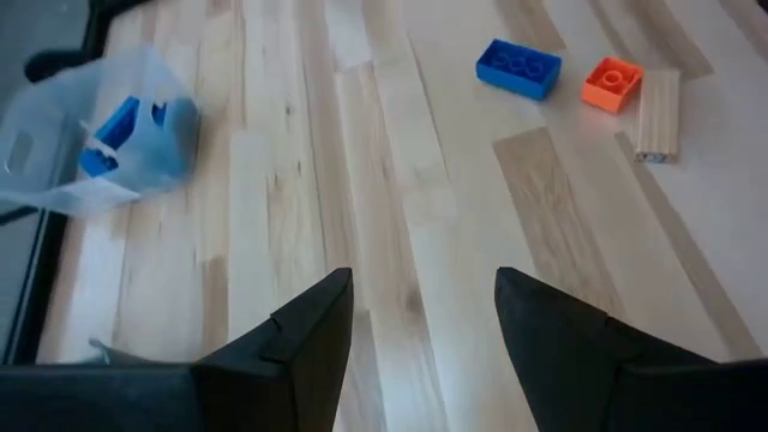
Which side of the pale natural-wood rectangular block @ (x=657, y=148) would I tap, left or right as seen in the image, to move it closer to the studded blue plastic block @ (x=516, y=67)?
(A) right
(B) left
(A)

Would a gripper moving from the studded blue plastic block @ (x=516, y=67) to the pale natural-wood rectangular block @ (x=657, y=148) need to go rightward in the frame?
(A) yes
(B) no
(A)

